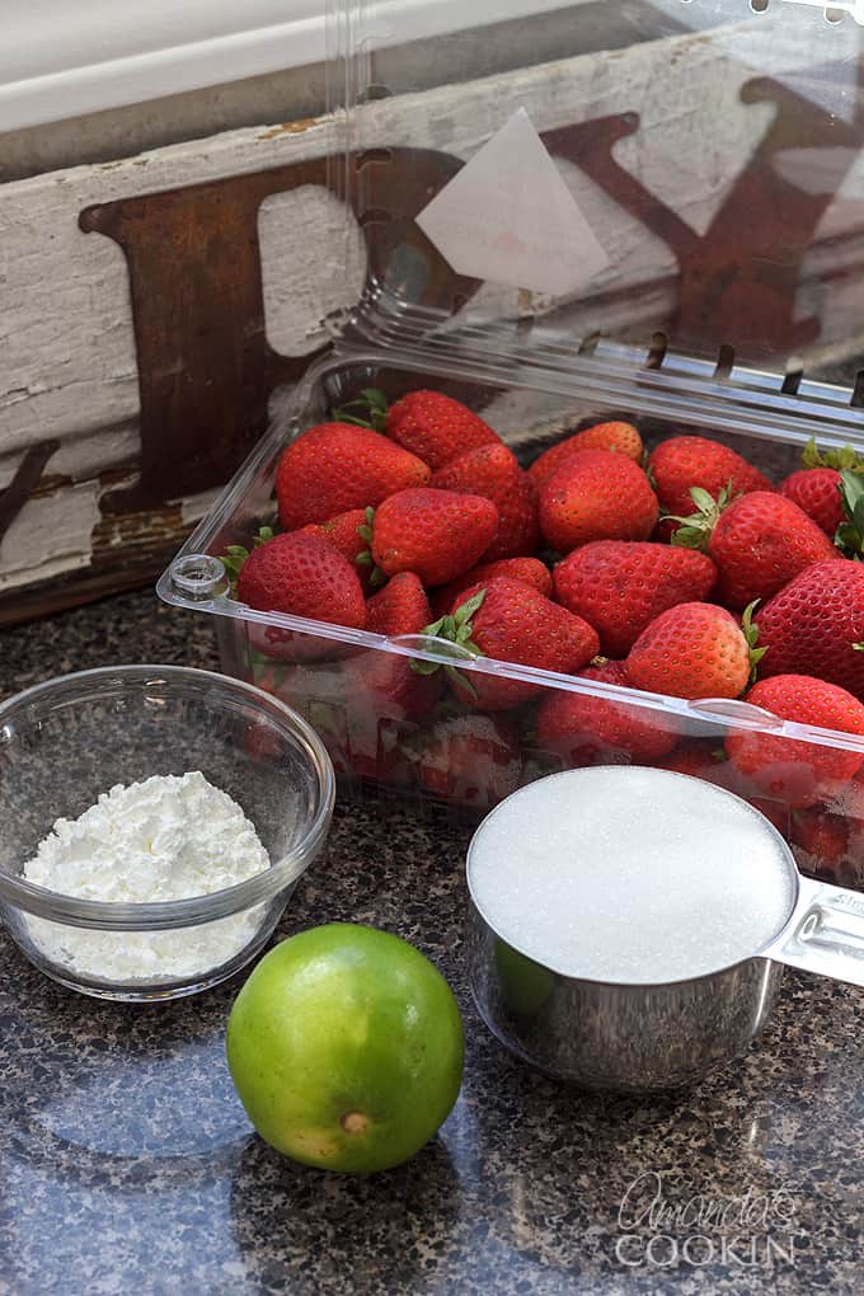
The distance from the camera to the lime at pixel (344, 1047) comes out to 534 millimeters.
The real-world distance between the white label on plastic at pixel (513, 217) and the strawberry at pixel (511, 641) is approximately 163 millimeters.
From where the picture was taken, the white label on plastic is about 729 millimeters away.
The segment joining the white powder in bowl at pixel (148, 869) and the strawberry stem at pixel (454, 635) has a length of 98 millimeters.
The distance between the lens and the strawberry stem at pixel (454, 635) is 628 millimeters.
